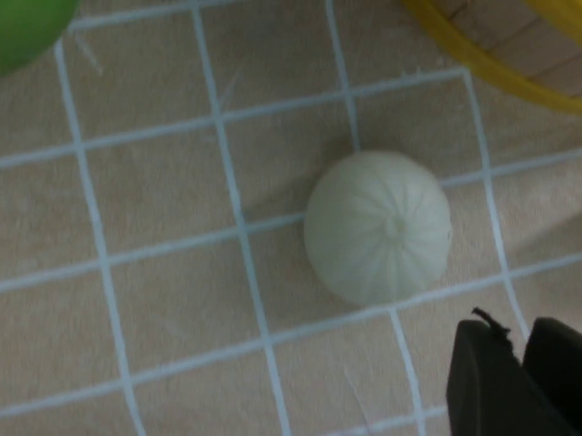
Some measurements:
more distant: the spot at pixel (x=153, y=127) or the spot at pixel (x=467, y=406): The spot at pixel (x=153, y=127)
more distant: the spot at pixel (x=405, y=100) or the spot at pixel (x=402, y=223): The spot at pixel (x=405, y=100)
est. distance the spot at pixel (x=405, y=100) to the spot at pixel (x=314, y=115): 3.5 cm
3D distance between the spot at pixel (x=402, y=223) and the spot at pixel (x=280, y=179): 4.8 cm
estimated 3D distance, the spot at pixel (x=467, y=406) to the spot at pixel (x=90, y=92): 15.7 cm
